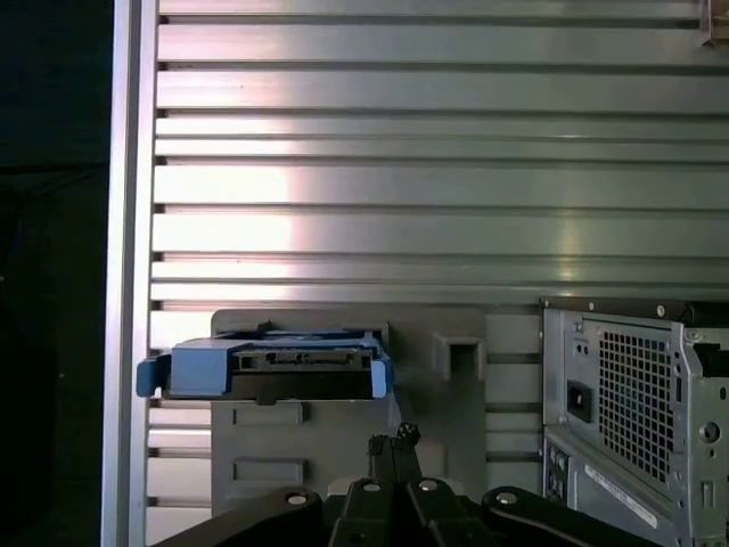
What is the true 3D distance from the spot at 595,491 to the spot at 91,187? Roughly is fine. ~51 in.
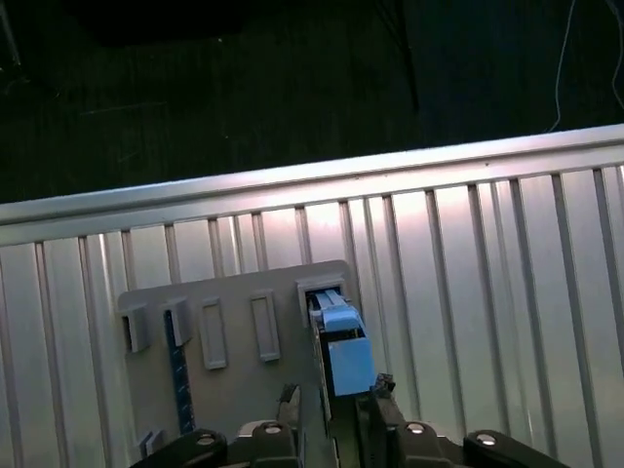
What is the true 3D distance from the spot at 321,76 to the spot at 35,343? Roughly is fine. ~41 in.
